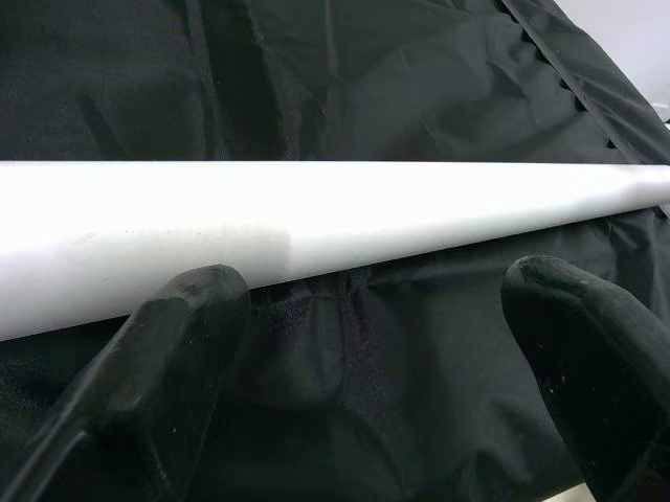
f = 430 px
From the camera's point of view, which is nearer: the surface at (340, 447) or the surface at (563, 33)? The surface at (340, 447).
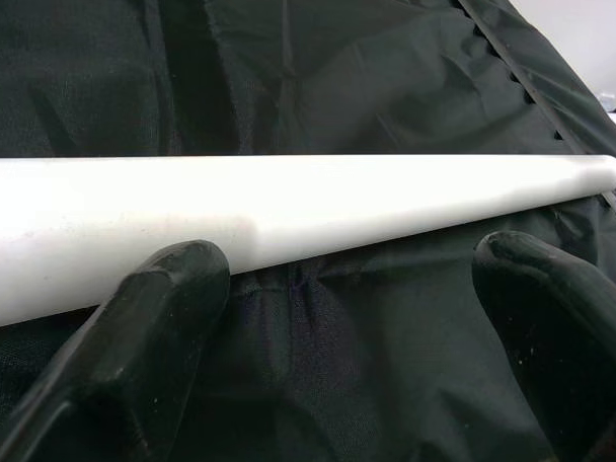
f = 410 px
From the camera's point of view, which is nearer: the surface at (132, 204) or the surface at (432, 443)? The surface at (132, 204).
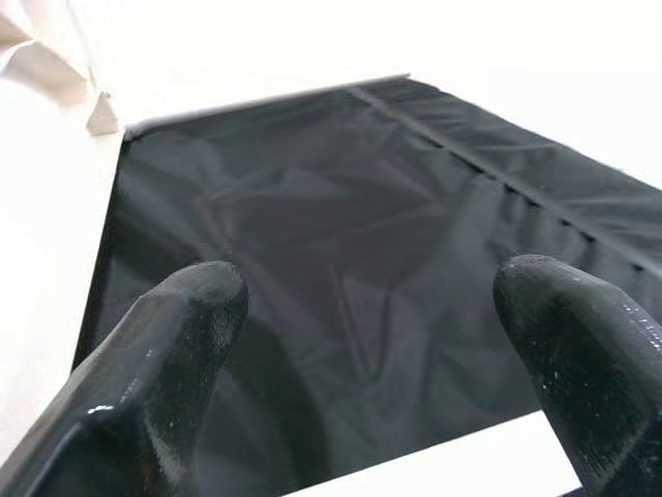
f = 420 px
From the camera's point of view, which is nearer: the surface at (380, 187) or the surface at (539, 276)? The surface at (539, 276).
